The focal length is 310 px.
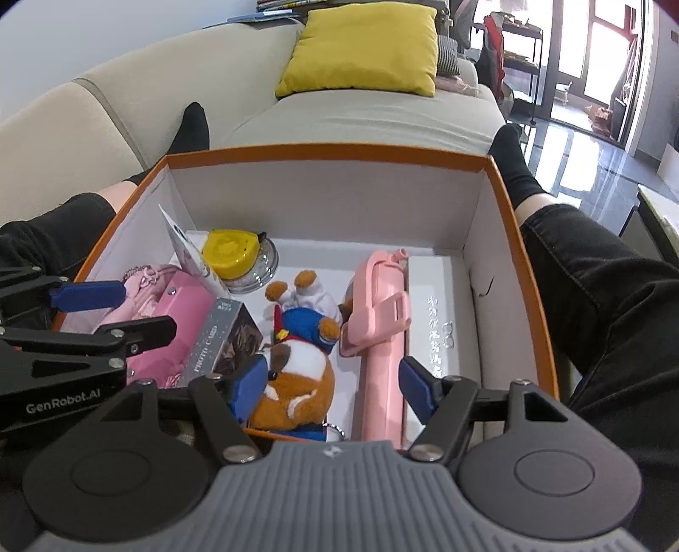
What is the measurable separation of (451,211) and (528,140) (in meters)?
1.796

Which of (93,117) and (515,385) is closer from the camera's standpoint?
(515,385)

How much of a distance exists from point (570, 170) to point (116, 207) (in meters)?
1.928

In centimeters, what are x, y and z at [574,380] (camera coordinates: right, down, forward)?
(20.1, 8.0, 20.1)

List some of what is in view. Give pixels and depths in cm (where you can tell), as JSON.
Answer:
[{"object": "plush toy", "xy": [297, 353], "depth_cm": 19.1}, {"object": "yellow cushion", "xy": [361, 49], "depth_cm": 65.8}, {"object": "grey photo-card box", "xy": [221, 340], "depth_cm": 20.0}, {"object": "glass dish", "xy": [266, 267]}, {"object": "pink stick-shaped holder", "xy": [380, 331], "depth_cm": 21.1}, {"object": "pink case", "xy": [178, 323]}]

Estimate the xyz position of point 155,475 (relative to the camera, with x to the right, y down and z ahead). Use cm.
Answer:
(-3.4, 3.6, 4.4)

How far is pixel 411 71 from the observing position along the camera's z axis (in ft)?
2.093

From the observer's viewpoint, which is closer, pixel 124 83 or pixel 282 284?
pixel 282 284

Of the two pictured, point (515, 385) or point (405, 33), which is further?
point (405, 33)

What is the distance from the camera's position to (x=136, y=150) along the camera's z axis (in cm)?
42.0

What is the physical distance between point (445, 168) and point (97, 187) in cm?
46.4

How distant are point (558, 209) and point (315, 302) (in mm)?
269

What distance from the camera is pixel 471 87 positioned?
0.751 meters

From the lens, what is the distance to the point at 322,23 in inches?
28.11

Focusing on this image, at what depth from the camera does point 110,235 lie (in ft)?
0.633

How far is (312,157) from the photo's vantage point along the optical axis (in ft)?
0.793

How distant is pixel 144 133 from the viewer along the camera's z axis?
0.416 m

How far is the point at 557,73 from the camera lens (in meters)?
1.276
